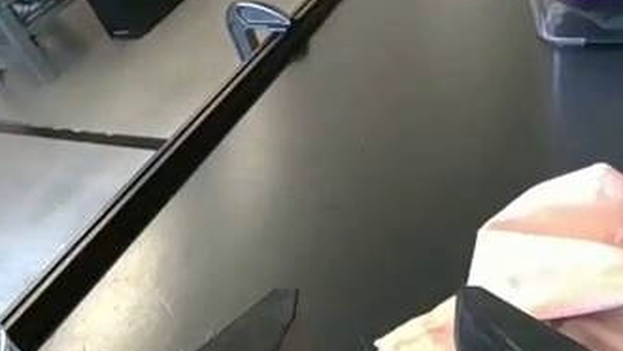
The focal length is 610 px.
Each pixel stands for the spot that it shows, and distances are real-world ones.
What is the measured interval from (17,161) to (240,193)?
2.969m

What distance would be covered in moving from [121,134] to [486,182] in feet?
9.076

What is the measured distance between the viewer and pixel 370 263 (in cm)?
39.4

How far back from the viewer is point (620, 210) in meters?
0.308

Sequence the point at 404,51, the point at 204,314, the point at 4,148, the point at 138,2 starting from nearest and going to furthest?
1. the point at 204,314
2. the point at 404,51
3. the point at 4,148
4. the point at 138,2

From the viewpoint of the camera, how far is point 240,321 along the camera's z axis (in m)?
0.087

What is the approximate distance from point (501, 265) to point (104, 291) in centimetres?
30.5

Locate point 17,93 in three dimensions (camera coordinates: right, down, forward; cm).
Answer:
(-183.8, -51.0, 390.8)

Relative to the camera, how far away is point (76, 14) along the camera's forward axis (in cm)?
473.5

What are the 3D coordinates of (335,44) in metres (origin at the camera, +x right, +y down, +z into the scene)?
(0.026, -0.139, 0.663)

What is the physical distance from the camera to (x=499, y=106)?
0.479 metres

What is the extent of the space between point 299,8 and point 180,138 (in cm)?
23.8

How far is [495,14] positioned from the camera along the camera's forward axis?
23.50 inches

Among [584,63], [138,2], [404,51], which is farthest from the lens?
[138,2]

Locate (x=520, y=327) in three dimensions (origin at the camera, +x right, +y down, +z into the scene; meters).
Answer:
(0.030, 0.022, 0.085)

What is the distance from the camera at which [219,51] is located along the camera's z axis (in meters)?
3.376

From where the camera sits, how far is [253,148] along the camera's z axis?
0.553 meters

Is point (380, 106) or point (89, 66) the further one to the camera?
point (89, 66)

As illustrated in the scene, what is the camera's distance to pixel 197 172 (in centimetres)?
55.2

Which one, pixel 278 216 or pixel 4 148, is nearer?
pixel 278 216

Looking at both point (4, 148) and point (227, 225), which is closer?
point (227, 225)

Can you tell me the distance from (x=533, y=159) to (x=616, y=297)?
7.04 inches

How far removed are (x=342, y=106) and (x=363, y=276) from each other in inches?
8.31
